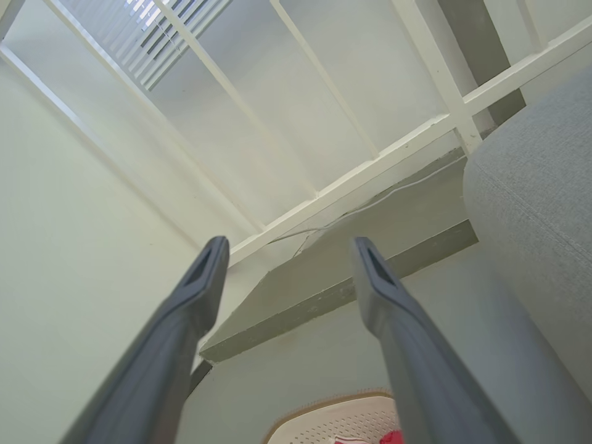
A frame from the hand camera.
Operator: Could you estimate how far point column 32, row 412 is from the camera, in millimeters?
Robot: 737 millimetres
Operator: quick check: point column 404, row 26 or point column 150, row 84 closer to cam?
Robot: point column 404, row 26
Operator: Tell me the distance between the camera and point column 269, row 171. Use millimeters.
Robot: 1060 millimetres
Operator: whats closer to the camera point column 47, row 256 or point column 570, row 204
Robot: point column 570, row 204
Operator: Point column 88, row 252 is less than 500 millimetres from camera, true? True or false?
Robot: false
